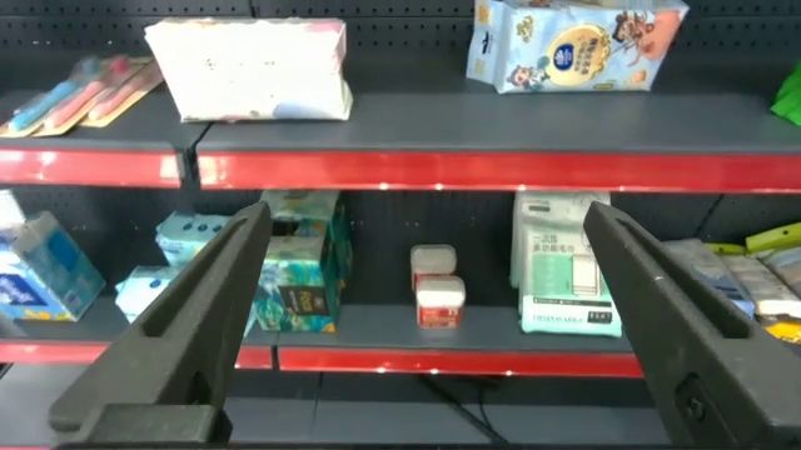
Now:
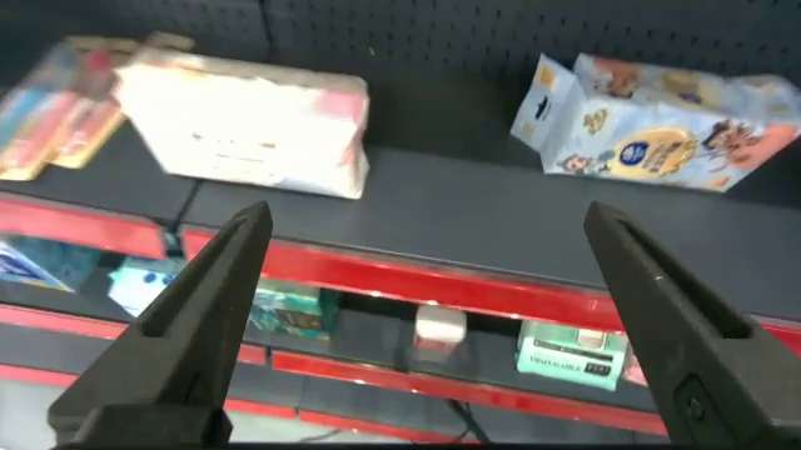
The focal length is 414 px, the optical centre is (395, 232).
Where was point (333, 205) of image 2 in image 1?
[326, 128]
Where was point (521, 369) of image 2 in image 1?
[526, 329]
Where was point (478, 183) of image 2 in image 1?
[445, 103]
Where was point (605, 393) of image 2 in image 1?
[610, 341]
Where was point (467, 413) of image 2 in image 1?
[486, 424]
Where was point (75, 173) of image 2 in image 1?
[100, 128]
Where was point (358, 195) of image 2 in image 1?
[347, 116]
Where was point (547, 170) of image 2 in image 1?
[501, 91]
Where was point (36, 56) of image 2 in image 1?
[69, 72]
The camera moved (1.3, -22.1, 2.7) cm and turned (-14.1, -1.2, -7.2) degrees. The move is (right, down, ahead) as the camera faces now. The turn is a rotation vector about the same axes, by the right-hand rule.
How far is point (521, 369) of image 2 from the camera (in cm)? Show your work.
In image 1: (526, 329)
Lens distortion: small
With the camera's turn undone = (526, 329) rotated by (14.1, 1.2, 7.2) degrees = (525, 242)
Shift in y = 242 - 369 = -127 px
Pixels from centre = 242 - 232 = 10 px
Depth = (focal length · move down - pixels from centre · move ahead) / shift = (414 · (-22.1) - 10 · 2.7) / (-127) = (-9149.4 - 27) / (-127) = -9176.4 / (-127) = 72.3 cm
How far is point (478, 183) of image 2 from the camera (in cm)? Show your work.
In image 1: (445, 103)
Lens distortion: small
With the camera's turn undone = (445, 103) rotated by (14.1, 1.2, 7.2) degrees = (485, -12)
Shift in y = -12 - 183 = -195 px
Pixels from centre = -12 - 232 = -244 px
Depth = (focal length · move down - pixels from centre · move ahead) / shift = (414 · (-22.1) - (-244) · 2.7) / (-195) = (-9149.4 - (-658.8)) / (-195) = -8490.6 / (-195) = 43.5 cm
